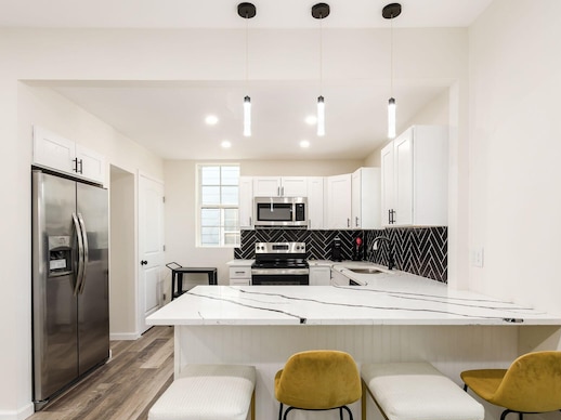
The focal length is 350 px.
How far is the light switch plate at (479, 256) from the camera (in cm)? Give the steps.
Edge pixels: (479, 246), (479, 268)
Real size ~ 14.1 cm
Size in pixels = 268 - 246 = 22 px
Depth = focal length * real size / size in pixels = 350 * 14.1 / 22 = 224.3 cm
